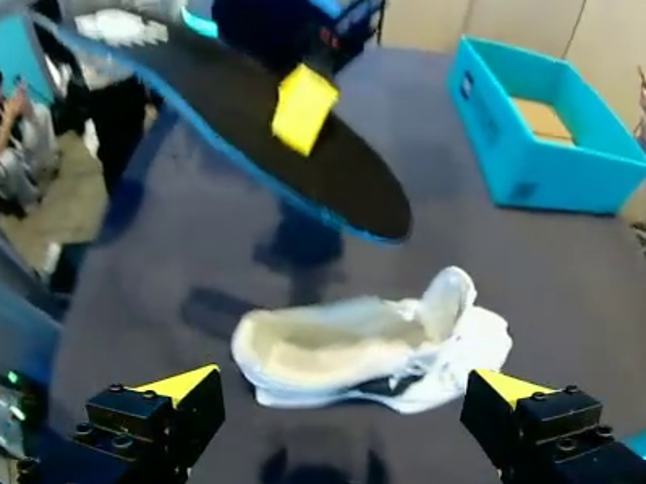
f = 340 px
Q1. quick q: the point at <596, 326> farther from cam than the shoe at <363, 345>? Answer yes or no.
A1. yes

Q2. So how much further back is the point at <225, 175> than the point at <342, 429>, then? Use centimeters. Number only.
A2. 20.8

Q3. What is the distance between the camera and the point at <397, 94>? Use centimeters. Number only.
A3. 66.9

Q4. Guess how far the point at <512, 337> is from the lens. Use centimeters. Number only.
A4. 37.2

Q5. Which one is more in the foreground, the point at <85, 301> or the point at <421, 447>?
A5. point at <421, 447>

Q6. Between the shoe at <363, 345> and the point at <512, 337>, what's the distance? Use centimeters. Number only.
A6. 21.0

Q7. Give me the direct distance from the point at <85, 301> to the point at <225, 175>. Use centimeters. Number only.
A7. 29.6

